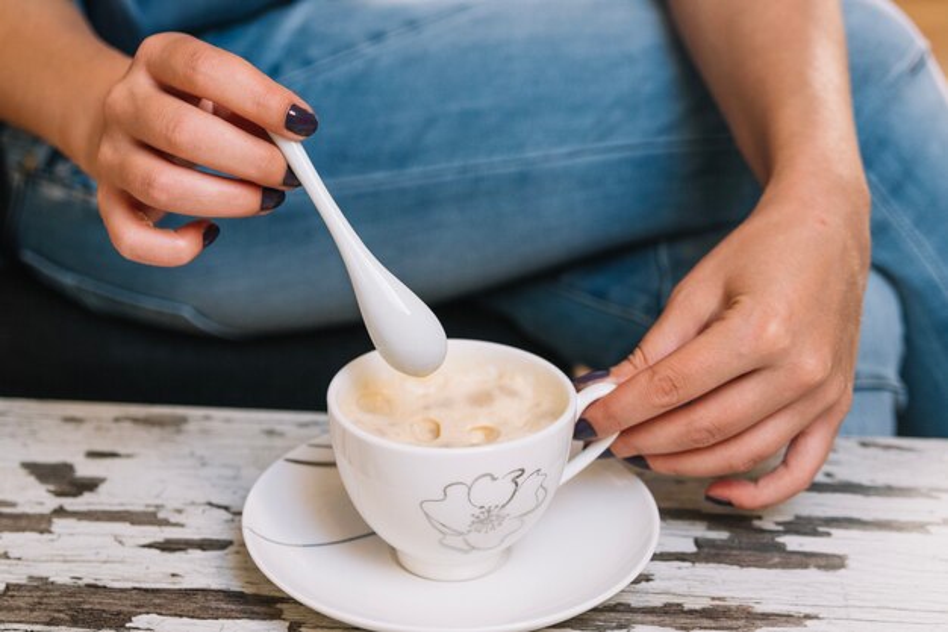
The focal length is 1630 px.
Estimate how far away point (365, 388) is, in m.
0.641
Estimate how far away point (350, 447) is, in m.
0.598
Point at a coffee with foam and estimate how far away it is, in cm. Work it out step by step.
Position in the image: (455, 405)
Endpoints: (343, 408), (564, 402)
Apparent span = sqrt((564 - 343)^2 + (408 - 402)^2) = 221 px
Physical span ≈ 8.6 cm
Depth = focal length * physical span / apparent span = 1630 * 8.6 / 221 = 63.4 cm
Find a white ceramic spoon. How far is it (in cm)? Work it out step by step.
Position in the image: (374, 284)
Endpoints: (274, 135), (432, 372)
Apparent span = sqrt((432 - 274)^2 + (372 - 135)^2) = 285 px
Physical span ≈ 10.9 cm
Depth = focal length * physical span / apparent span = 1630 * 10.9 / 285 = 62.3 cm
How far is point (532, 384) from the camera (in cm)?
64.1
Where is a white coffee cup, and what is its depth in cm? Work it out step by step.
Position in the image: (458, 482)
Endpoints: (349, 494), (612, 440)
Apparent span = sqrt((612 - 349)^2 + (494 - 440)^2) = 268 px
Physical span ≈ 9.8 cm
Depth = focal length * physical span / apparent span = 1630 * 9.8 / 268 = 59.6 cm
